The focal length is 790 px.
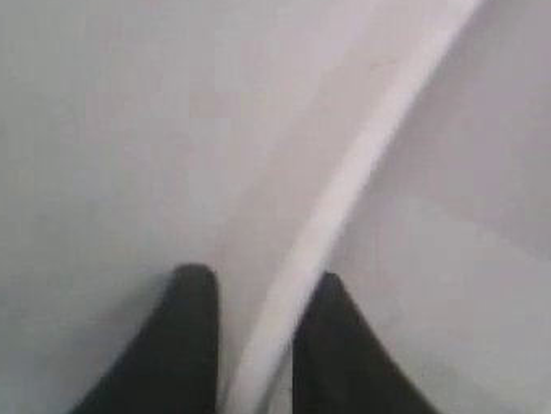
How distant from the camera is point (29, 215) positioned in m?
0.102

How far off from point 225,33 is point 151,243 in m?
0.033

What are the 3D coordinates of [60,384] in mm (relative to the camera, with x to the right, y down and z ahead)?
(-31, 25, 117)

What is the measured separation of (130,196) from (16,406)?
0.108 feet

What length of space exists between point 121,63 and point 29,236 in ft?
0.083

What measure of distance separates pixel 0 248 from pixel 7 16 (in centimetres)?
2.9

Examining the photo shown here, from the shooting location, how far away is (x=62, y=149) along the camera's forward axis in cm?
10.2

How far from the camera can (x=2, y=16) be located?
0.090 meters

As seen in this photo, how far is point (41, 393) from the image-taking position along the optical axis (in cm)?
11.5

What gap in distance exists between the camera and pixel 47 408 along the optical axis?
116 mm

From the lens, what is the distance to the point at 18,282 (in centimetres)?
10.5

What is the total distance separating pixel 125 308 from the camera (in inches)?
4.72

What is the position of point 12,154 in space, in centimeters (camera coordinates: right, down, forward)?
(-3.2, -0.6, 9.7)

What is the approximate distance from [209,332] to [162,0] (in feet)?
0.147

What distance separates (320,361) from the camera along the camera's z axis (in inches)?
3.96

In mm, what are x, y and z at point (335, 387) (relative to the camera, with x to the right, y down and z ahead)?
(7, 21, 94)

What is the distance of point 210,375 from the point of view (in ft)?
0.320
